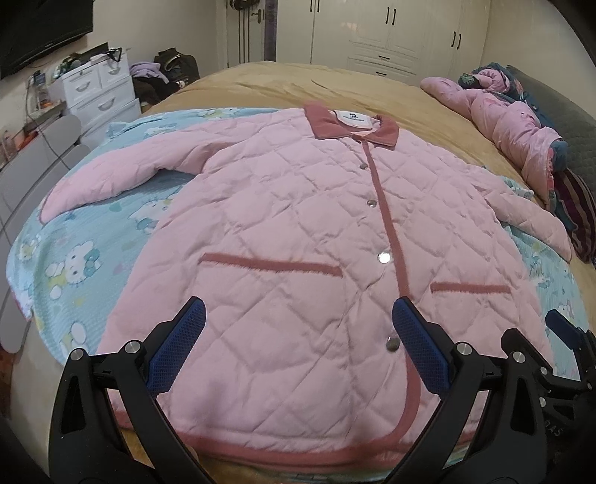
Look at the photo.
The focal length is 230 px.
Operator: Identify whichever of pixel x=111, y=191 and the tan bedspread near x=283, y=85 lies farther from the camera.
Robot: The tan bedspread near x=283, y=85.
Operator: Compared with pixel x=470, y=106, is the pink quilted jacket near x=298, y=230 closer to the camera?
Robot: Yep.
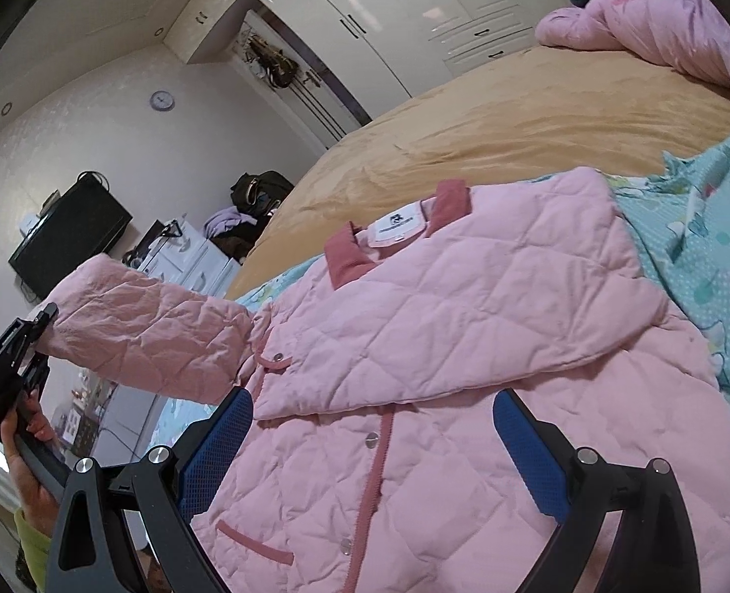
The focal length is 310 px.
Operator: Identify whichever of the tan bedspread near x=500, y=121 and the pink quilted jacket near x=475, y=359 lies farther from the camera.
Robot: The tan bedspread.
Operator: Compared with pixel x=121, y=258, is pixel x=413, y=355 closer to the camera?
Robot: Yep.
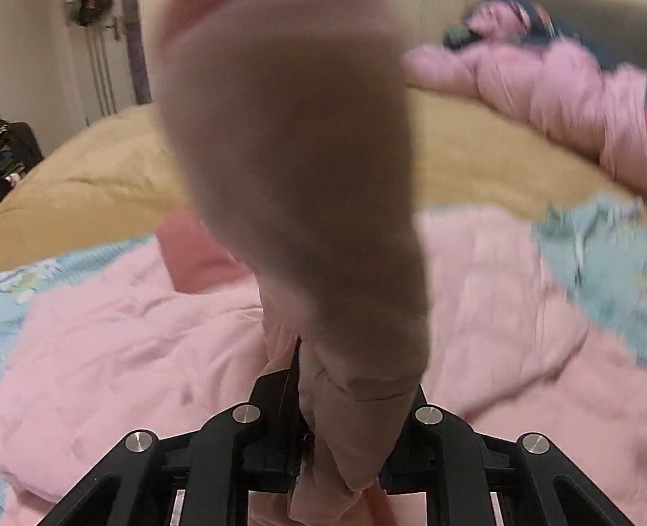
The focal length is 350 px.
Operator: Identify whichever of the pink quilted jacket near x=154, y=346 and pixel x=509, y=482 lies farther from the camera.
Robot: The pink quilted jacket near x=154, y=346.
Operator: Compared with pixel x=249, y=432, is pixel x=562, y=115 closer to the camera?
Robot: Nope.
